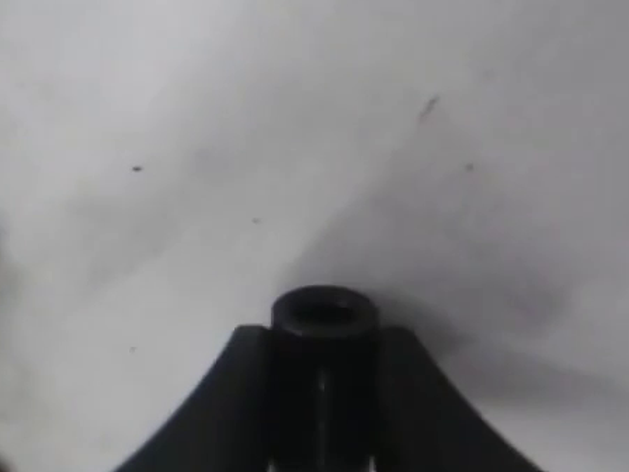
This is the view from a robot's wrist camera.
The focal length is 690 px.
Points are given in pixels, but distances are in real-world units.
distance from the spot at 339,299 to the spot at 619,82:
55 mm
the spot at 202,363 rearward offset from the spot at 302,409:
33 mm
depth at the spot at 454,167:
114 mm
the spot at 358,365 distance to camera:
105 mm
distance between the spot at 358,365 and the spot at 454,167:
36 mm
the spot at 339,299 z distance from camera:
114 mm
